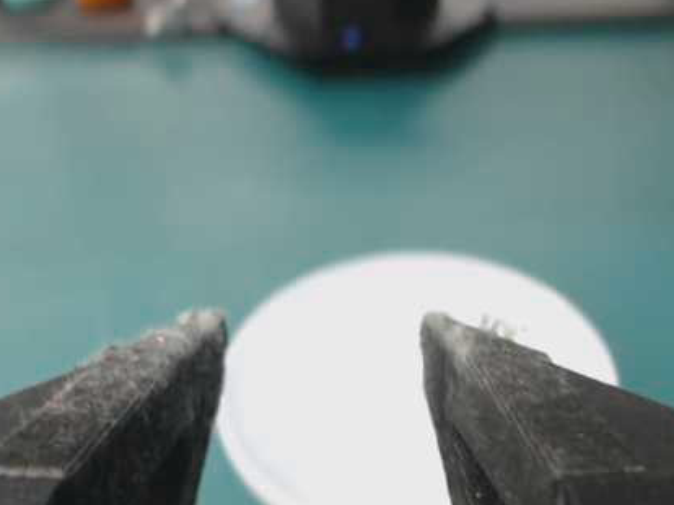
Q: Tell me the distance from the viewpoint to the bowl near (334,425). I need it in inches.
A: 18.1 inches
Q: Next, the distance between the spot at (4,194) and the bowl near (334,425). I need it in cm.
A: 27.8 centimetres
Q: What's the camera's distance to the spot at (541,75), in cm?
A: 72.2 centimetres
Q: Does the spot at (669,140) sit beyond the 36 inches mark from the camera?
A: nope
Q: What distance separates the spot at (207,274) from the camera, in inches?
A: 22.1 inches
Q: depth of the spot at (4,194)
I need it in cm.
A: 62.5 centimetres
